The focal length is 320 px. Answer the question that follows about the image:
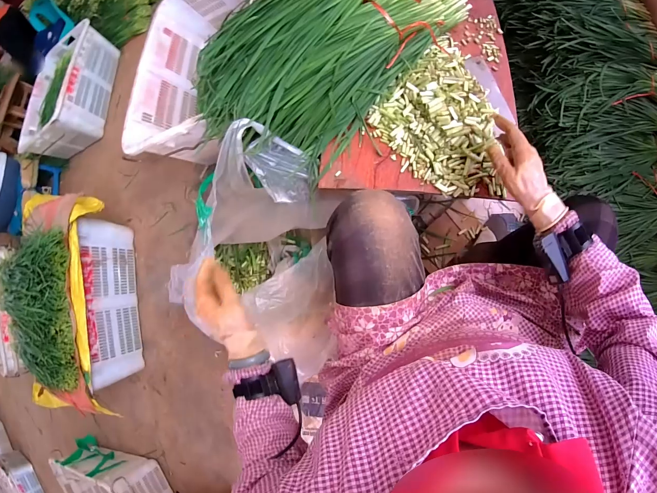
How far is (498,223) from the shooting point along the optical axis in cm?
79.8

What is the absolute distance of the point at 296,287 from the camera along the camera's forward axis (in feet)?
2.152

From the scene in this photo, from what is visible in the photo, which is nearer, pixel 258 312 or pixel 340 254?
pixel 340 254

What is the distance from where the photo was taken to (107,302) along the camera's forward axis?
93.2 centimetres

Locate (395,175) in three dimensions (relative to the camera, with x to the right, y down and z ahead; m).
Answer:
(0.120, -0.127, 0.556)

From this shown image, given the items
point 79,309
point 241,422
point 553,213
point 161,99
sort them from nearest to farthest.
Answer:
point 553,213 → point 241,422 → point 79,309 → point 161,99

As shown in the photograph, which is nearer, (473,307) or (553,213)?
(553,213)

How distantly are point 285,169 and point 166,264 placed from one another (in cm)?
78.7

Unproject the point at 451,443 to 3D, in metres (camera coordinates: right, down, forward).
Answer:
(0.087, 0.140, 0.185)

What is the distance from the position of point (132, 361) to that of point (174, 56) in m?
1.144

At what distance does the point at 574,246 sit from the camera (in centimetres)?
32.8

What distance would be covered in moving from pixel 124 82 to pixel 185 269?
1.393 meters

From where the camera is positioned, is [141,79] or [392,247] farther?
[141,79]

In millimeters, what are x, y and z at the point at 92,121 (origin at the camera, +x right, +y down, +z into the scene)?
(-1054, -564, 1064)

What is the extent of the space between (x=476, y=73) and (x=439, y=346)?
517mm

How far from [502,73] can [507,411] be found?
2.031 feet

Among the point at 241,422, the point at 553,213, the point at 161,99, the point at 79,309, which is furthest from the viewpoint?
the point at 161,99

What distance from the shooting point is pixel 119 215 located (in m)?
1.150

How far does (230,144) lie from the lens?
51.2 centimetres

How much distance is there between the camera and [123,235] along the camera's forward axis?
3.546 ft

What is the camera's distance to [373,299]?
0.419 metres

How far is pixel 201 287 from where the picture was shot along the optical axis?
450 millimetres

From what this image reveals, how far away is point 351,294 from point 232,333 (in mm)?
181
